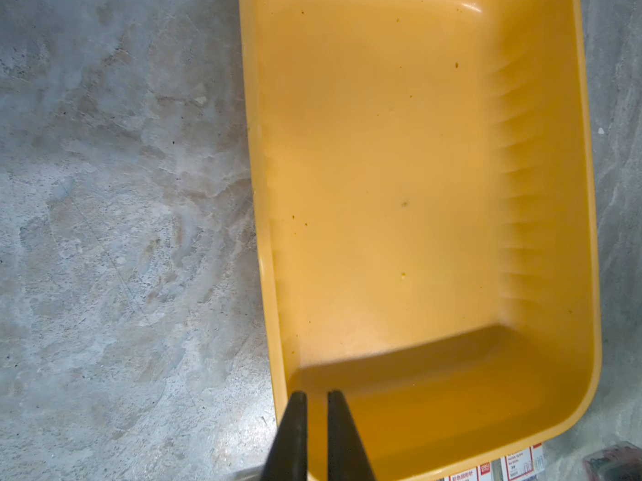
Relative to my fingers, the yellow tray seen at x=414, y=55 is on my right.
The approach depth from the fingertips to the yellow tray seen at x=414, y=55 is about 24.1 cm.
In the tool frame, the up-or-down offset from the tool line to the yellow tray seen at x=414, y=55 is 9.3 cm up.
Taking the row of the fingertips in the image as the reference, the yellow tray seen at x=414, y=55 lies above it.
